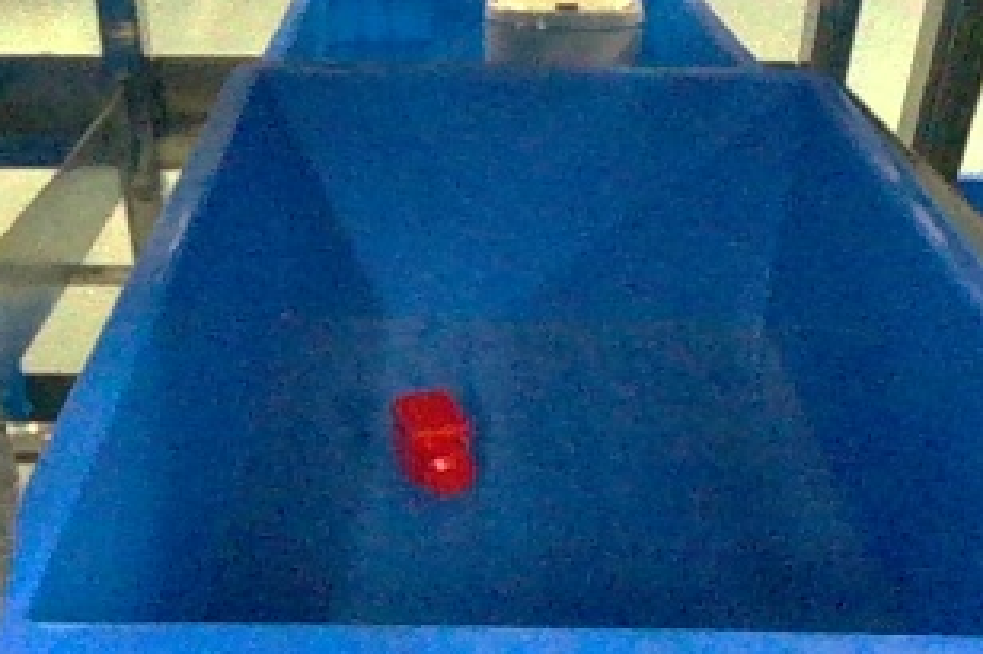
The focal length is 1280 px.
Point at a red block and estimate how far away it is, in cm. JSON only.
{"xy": [429, 438], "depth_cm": 66.0}
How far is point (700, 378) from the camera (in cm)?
76.2
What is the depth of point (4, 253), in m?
0.84
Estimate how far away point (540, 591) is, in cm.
60.7
